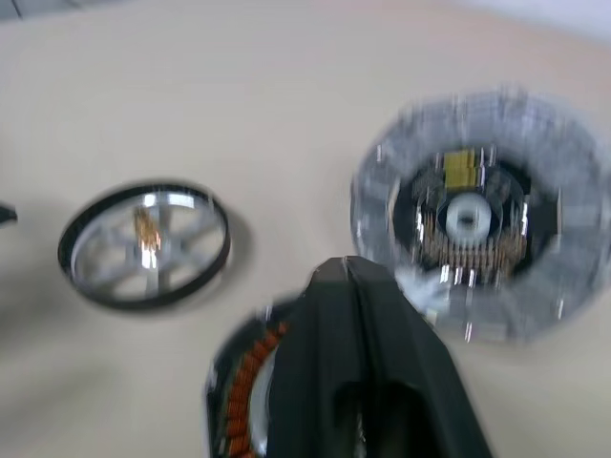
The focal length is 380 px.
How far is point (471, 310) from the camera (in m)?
0.141
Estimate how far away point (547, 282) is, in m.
0.128
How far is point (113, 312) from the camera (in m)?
0.180
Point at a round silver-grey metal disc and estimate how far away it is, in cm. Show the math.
Location: (510, 119)
Opposite edges: (397, 122), (587, 298)
Apparent size = sqrt((587 - 397)^2 + (298 - 122)^2) = 259 px
Physical size: about 8.7 cm
Distance from the camera = focal length * physical size / apparent size = 380 * 8.7 / 259 = 12.8 cm
